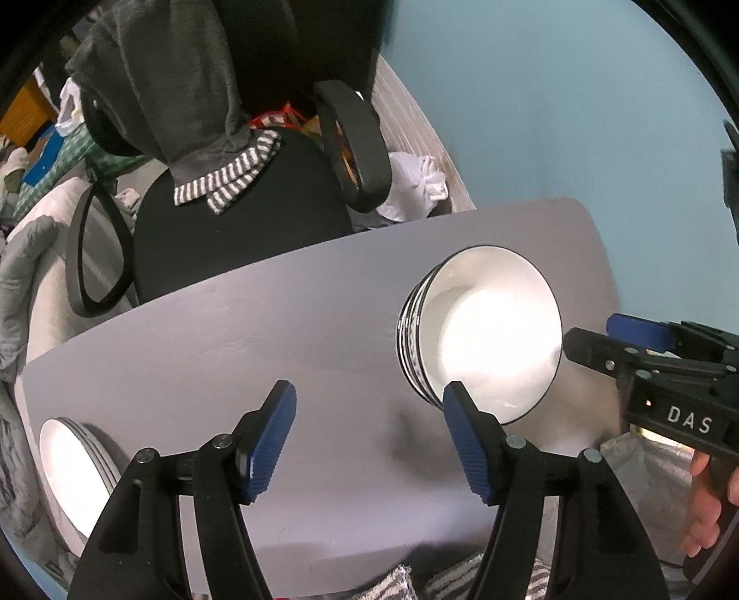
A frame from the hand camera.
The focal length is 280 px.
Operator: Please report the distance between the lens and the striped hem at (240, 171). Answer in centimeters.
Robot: 45 cm
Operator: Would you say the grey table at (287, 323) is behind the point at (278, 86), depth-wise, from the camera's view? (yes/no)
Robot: no
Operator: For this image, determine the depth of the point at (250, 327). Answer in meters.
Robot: 0.23 m
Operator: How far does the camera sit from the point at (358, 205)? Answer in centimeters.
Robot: 39 cm
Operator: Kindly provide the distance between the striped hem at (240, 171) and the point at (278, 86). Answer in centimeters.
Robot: 45 cm
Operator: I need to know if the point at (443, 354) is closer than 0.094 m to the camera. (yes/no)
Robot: no
